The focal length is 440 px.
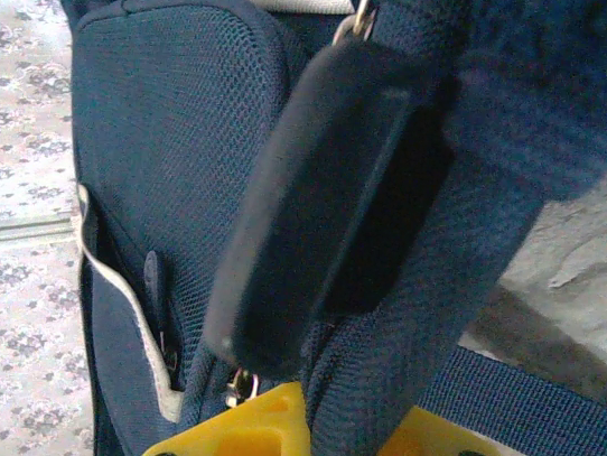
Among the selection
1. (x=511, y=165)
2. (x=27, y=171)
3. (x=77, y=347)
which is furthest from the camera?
(x=77, y=347)

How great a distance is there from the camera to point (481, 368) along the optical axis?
0.412 ft

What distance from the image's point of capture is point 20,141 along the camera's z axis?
56.0 centimetres

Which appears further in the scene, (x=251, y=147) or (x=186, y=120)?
(x=186, y=120)

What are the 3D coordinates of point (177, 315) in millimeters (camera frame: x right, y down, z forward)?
(-42, 29, 145)

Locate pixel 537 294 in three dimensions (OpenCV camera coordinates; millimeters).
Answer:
(70, 20, 128)

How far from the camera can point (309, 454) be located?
6.3cm

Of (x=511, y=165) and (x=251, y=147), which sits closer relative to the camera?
(x=511, y=165)

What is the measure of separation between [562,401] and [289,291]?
10.5 cm

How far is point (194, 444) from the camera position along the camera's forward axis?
0.066 metres

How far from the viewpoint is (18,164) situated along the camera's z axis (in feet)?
1.946

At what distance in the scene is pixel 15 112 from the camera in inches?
20.30

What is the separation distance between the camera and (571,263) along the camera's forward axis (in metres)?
0.120

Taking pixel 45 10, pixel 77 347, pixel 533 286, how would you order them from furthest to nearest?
pixel 77 347
pixel 45 10
pixel 533 286

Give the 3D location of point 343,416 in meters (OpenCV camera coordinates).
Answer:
(0.006, 0.026, 0.060)

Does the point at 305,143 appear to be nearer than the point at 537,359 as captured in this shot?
Yes

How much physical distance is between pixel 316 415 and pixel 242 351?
0.071 ft

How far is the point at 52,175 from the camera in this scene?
0.641 metres

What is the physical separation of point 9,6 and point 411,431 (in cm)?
50.3

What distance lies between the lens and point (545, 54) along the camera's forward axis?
0.156 ft

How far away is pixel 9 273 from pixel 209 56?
0.716 meters

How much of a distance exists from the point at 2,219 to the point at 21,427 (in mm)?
314

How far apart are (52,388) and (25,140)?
35.1 cm
